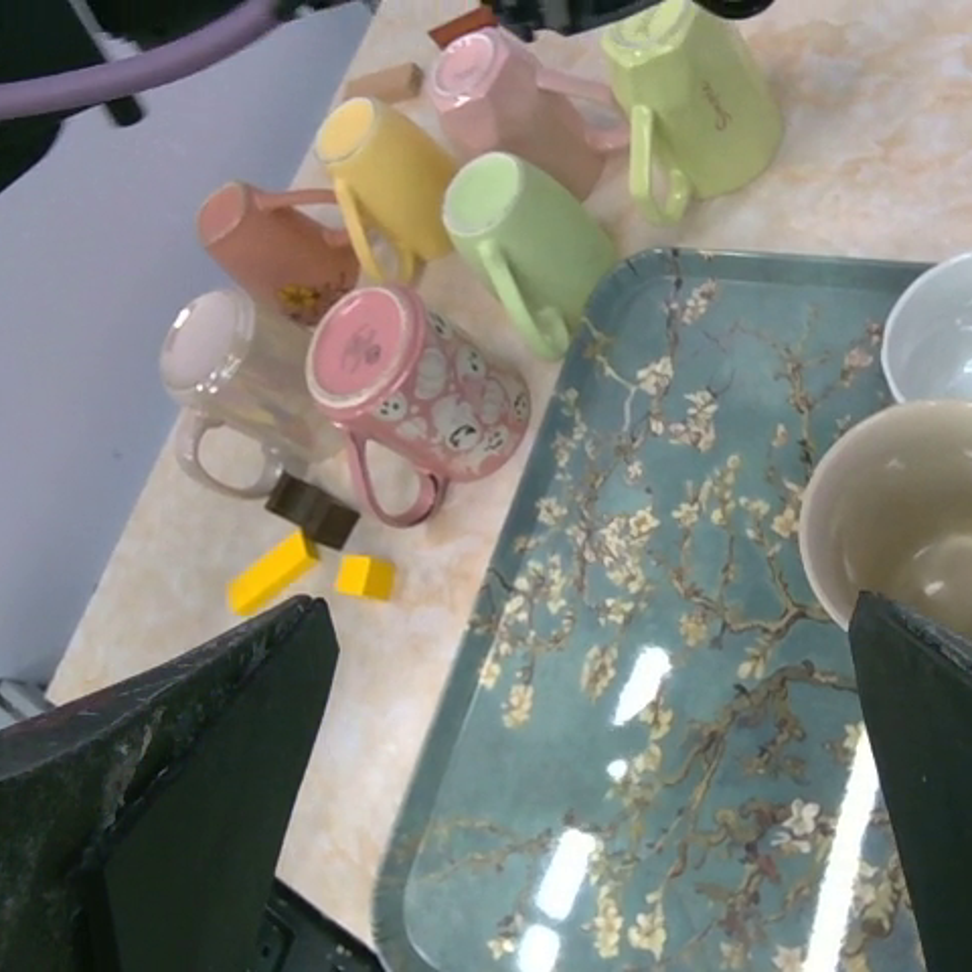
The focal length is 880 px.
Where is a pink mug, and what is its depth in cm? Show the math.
Pixel: (503, 96)
Edge pixels: (435, 66), (604, 158)
Apparent span = sqrt((604 - 435)**2 + (158 - 66)**2) = 192 px
Real span ~ 12.5 cm
Depth = focal length * real span / apparent span = 880 * 12.5 / 192 = 57.3 cm
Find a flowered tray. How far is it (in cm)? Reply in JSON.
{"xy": [640, 829], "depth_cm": 44.4}
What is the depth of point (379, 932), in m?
0.481
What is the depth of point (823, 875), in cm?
39.9
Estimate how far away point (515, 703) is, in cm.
50.1
